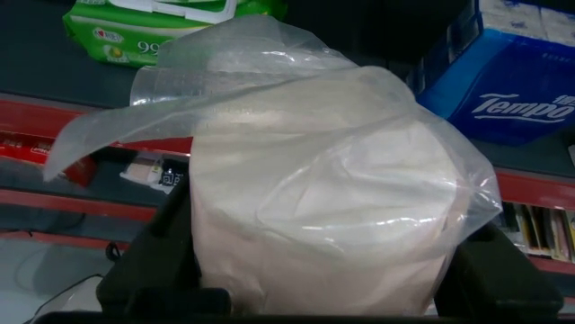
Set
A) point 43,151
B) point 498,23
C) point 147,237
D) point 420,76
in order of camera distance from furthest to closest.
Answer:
point 43,151
point 420,76
point 498,23
point 147,237

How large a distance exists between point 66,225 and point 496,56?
3.892 ft

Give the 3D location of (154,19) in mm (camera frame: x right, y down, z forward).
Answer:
(-128, -139, 284)

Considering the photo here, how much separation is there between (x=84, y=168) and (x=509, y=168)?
2.537ft

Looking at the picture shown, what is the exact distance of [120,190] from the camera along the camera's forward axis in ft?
2.196

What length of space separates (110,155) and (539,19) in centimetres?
77.9

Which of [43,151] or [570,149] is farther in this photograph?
[43,151]

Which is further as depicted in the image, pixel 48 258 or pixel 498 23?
pixel 48 258

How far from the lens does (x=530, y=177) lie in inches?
13.79

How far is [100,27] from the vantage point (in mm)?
286

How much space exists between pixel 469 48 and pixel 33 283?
1.353 m

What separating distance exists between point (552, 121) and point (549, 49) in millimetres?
116

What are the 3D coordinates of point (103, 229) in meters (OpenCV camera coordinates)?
(-0.601, 0.226, 0.964)

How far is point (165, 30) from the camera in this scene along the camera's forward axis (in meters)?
0.286

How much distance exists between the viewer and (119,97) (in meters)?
0.326

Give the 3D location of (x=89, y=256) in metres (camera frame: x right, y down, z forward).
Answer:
(-0.687, 0.334, 1.020)

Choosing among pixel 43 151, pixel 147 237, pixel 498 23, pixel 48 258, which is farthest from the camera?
pixel 48 258

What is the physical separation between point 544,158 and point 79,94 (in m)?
0.560

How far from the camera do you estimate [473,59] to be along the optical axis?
0.829 feet

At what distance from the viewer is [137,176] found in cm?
66.0

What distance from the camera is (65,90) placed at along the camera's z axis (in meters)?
0.323

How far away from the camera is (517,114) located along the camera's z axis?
12.09 inches

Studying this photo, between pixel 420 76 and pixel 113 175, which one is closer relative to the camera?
pixel 420 76
